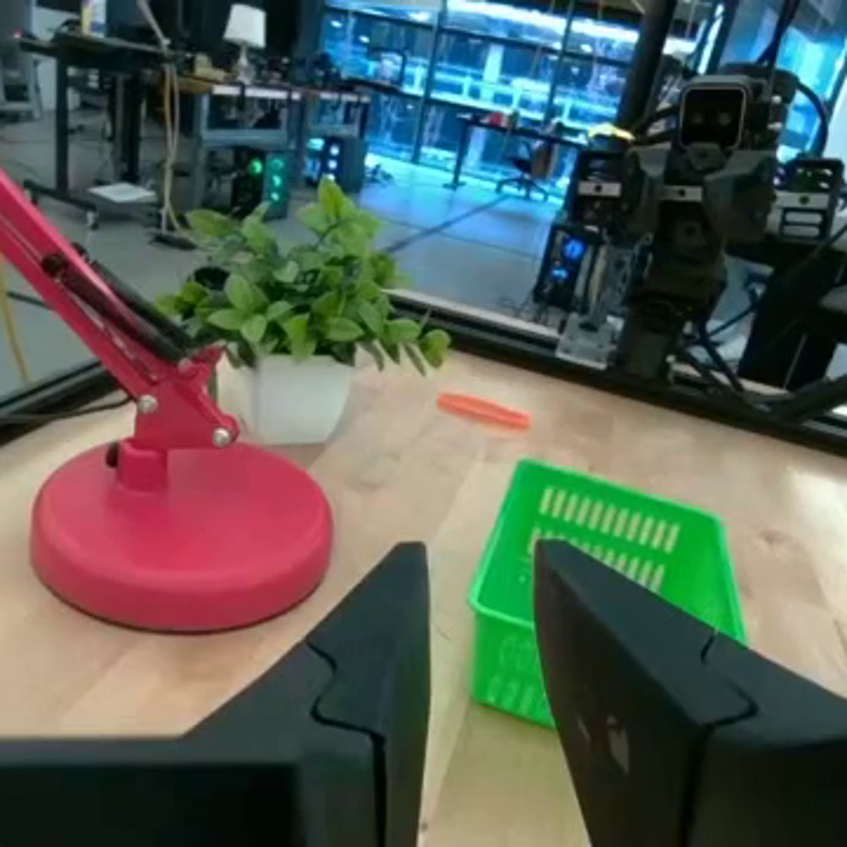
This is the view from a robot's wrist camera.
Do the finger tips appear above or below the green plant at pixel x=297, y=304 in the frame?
The finger tips appear below the green plant at pixel x=297, y=304 in the frame.
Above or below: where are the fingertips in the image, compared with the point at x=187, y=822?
The fingertips appear above the point at x=187, y=822 in the image.
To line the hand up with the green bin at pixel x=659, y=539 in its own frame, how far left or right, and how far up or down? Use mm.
It's 127 mm right and 142 mm down in the gripper's frame.
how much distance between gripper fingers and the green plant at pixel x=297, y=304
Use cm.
My estimate: 34.9 cm.
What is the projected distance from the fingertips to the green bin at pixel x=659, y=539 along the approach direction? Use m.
0.274 m ahead.
